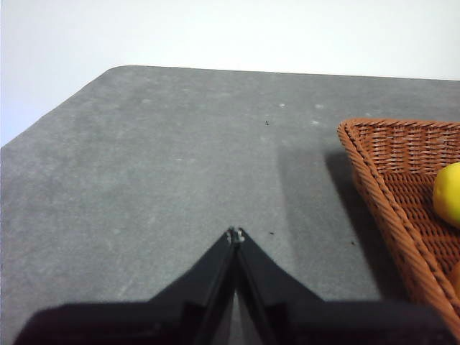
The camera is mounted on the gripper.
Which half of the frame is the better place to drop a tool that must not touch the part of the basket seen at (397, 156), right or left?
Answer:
left
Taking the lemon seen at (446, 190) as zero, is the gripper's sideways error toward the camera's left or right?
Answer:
left
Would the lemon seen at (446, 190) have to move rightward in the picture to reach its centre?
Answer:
no
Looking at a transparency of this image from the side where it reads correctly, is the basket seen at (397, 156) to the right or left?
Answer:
right
